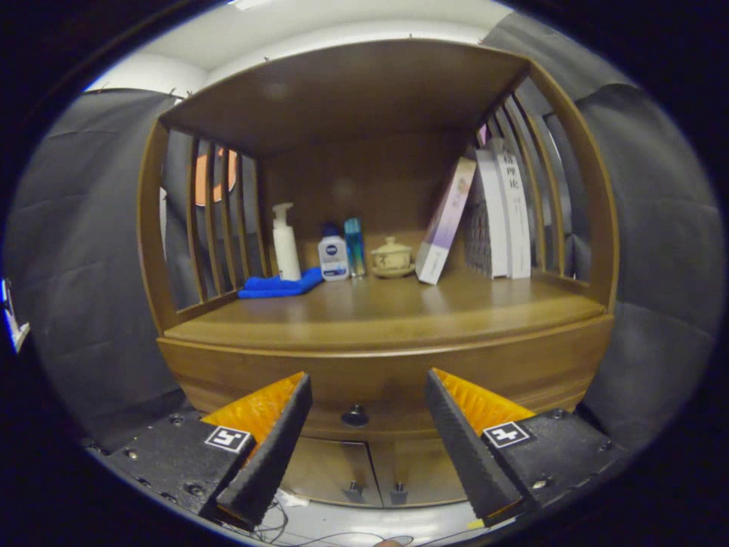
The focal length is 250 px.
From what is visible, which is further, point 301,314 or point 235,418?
point 301,314

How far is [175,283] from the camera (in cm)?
91.8

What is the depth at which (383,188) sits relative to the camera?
508mm

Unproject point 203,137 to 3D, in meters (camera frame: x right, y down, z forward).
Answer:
(-0.295, -0.290, 0.302)

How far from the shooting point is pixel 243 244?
0.465m

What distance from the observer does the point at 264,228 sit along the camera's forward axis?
553 millimetres

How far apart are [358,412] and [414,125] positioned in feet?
1.863

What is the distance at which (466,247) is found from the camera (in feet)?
1.591

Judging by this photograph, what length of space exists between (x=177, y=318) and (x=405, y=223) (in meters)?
0.479

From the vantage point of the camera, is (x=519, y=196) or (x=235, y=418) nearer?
(x=235, y=418)

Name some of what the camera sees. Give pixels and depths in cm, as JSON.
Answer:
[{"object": "countertop", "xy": [394, 308], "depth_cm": 28.3}]

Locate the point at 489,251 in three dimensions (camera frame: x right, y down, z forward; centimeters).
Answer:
(20.2, -4.2, 35.7)

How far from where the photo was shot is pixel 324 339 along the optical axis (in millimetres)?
208

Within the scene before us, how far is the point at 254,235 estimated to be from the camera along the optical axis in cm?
53.7

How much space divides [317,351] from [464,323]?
0.134m

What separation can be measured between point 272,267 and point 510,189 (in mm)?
539

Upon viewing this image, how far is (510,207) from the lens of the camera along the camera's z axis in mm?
318

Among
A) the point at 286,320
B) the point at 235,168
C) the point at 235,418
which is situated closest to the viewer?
the point at 235,418
